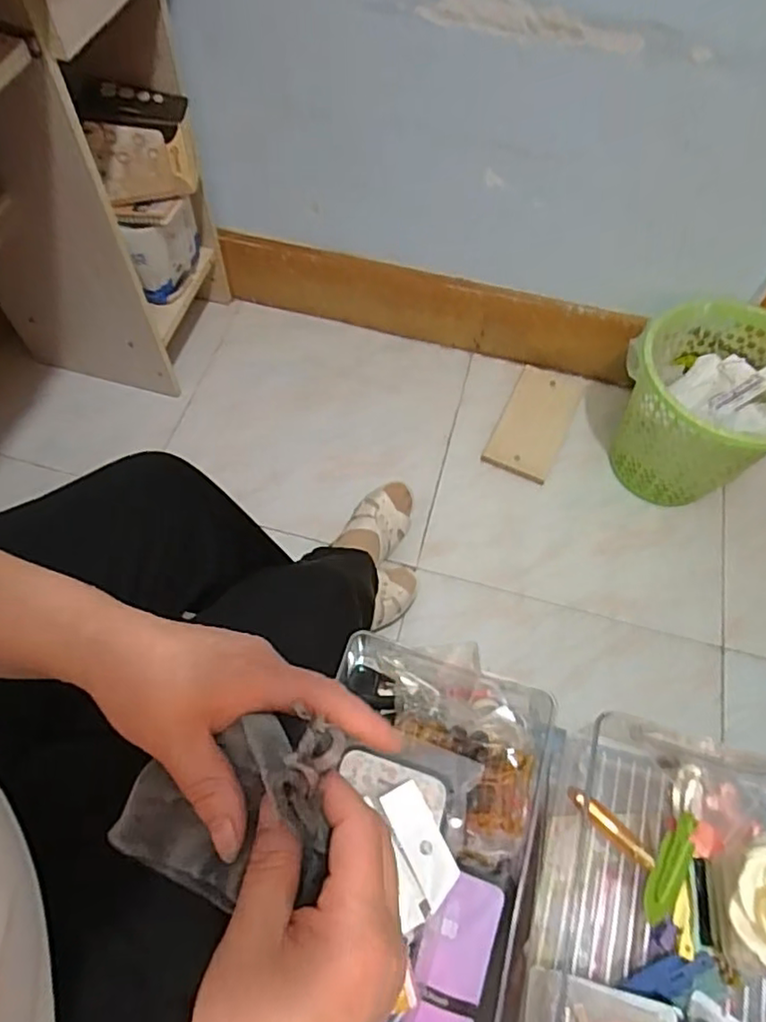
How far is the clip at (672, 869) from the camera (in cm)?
38.7
